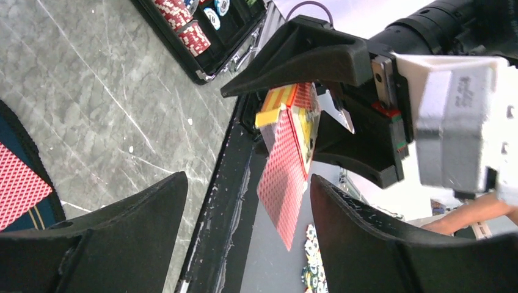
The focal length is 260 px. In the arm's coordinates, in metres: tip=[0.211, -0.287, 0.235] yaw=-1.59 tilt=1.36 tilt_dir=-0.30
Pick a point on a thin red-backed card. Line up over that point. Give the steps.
Thin red-backed card: pixel (24, 188)
Spot straight below the gripper: (247, 179)
Error right in the image ≈ -0.060 m
Error up in the image ≈ 0.008 m (as if seen from straight overhead; perspective puts the point's pixel below the landing spot)
Image right, in the arm's axes = (cos(yaw), sin(yaw)) = (cos(-1.59), sin(-1.59)) = (-0.019, -1.000)
Image up, in the arm's axes = (-sin(yaw), cos(yaw)) = (1.000, -0.019)
Move = error right × image right + error up × image up = -0.060 × (-0.019, -1.000) + 0.008 × (1.000, -0.019) = (0.009, 0.060) m
Target = tip + move = (0.211, -0.287) + (0.009, 0.060) = (0.220, -0.227) m
Length of the move = √(0.009² + 0.060²) = 0.061 m
Lined up already (within 0.02 m)? 0.061 ≥ 0.02, so no
